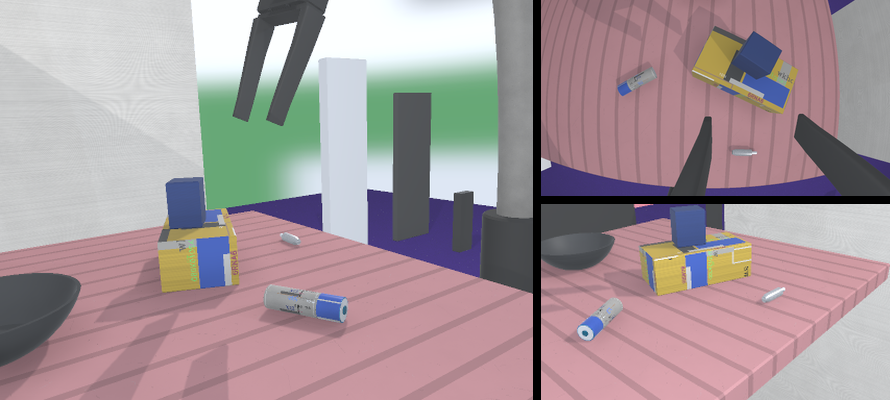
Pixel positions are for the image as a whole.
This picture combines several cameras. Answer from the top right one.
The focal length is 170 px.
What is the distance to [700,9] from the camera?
0.293 meters

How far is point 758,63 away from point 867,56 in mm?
565

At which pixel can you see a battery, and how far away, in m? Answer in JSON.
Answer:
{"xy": [637, 81], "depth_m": 0.257}

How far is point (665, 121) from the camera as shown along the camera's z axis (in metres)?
0.280

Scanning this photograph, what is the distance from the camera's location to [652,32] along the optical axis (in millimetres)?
282

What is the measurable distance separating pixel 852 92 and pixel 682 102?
636mm

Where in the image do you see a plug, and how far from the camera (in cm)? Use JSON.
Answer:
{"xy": [743, 152], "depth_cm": 28.1}

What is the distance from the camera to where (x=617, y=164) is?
26.7cm

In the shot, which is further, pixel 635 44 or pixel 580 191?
pixel 580 191

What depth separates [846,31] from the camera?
20.70 inches

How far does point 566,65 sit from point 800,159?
0.533 meters

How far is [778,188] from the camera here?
1205 millimetres

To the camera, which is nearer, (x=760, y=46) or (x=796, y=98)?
(x=760, y=46)

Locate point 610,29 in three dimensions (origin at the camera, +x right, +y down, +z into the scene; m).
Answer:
(-0.209, -0.136, 0.273)

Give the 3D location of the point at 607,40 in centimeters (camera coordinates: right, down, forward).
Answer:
(-21.2, -11.4, 27.2)

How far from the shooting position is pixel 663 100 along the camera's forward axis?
0.281m

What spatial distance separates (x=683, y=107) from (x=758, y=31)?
19.9 cm

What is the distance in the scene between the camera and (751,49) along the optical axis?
0.191 meters

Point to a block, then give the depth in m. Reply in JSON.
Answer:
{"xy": [757, 56], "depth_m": 0.191}

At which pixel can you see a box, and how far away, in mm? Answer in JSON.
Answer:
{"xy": [738, 79], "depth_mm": 241}

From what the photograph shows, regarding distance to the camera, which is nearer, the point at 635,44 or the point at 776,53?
the point at 776,53
